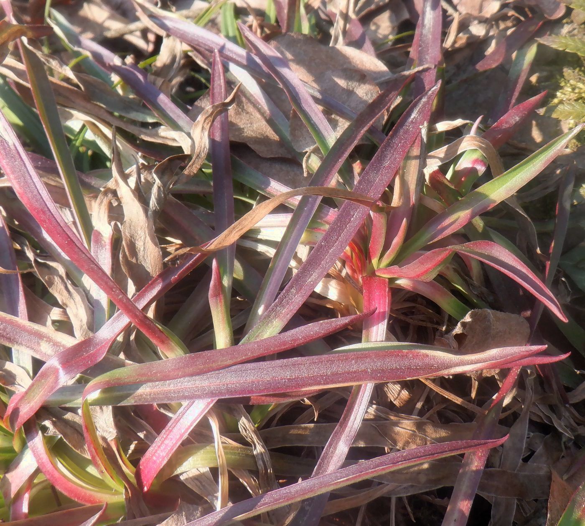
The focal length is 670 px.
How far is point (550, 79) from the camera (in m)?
0.231
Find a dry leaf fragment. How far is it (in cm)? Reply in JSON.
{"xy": [136, 227], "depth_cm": 18.1}
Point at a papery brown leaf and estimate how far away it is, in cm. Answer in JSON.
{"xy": [266, 210], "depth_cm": 16.9}
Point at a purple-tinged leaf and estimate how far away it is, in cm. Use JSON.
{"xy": [317, 374], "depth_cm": 16.0}
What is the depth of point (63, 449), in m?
0.183
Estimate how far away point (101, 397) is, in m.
0.168
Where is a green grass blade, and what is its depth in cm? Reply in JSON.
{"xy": [57, 141], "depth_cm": 19.4}
